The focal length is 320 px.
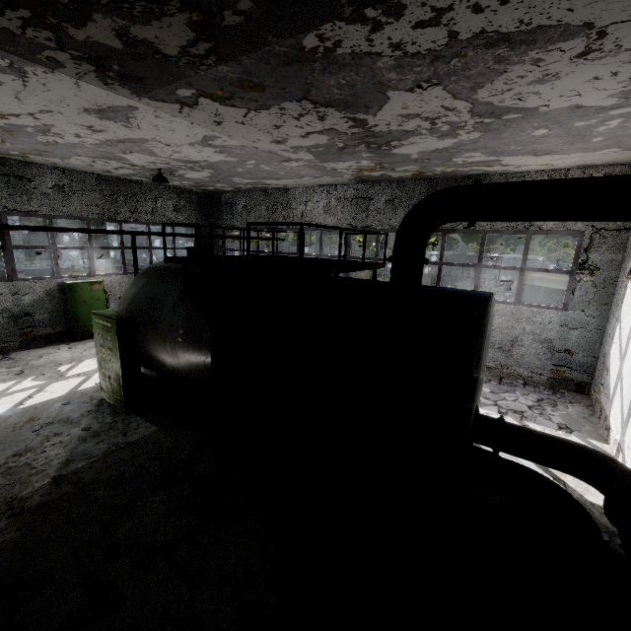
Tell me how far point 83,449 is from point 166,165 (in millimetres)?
9353

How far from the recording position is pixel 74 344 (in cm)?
1288

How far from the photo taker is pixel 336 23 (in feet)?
11.9

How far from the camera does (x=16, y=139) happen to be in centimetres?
878

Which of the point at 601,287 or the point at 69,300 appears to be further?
the point at 69,300

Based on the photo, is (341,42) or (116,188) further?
(116,188)

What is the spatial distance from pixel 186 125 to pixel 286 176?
5.69 m

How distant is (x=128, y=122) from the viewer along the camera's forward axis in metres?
7.12

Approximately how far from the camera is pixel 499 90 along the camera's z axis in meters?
5.02

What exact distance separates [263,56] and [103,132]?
589 cm

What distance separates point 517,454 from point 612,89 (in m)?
6.14

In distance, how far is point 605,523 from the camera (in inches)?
211

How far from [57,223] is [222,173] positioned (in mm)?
29316

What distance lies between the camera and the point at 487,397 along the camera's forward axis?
9.66 metres

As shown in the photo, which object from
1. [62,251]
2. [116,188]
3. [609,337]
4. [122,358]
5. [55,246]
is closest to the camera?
[122,358]

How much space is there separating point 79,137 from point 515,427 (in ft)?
40.5

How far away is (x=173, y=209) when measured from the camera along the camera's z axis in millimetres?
16344

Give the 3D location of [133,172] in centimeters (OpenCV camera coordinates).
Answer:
(-730, -576, 1266)

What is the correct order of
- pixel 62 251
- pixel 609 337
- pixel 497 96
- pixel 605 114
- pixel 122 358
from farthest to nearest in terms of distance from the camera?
1. pixel 62 251
2. pixel 609 337
3. pixel 122 358
4. pixel 605 114
5. pixel 497 96

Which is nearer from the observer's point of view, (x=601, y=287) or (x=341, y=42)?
(x=341, y=42)

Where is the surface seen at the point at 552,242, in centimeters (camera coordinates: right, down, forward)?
(2804, -869, 3731)

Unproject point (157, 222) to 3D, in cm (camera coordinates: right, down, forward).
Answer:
(-791, -466, 1577)

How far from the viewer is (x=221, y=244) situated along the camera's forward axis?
18219mm
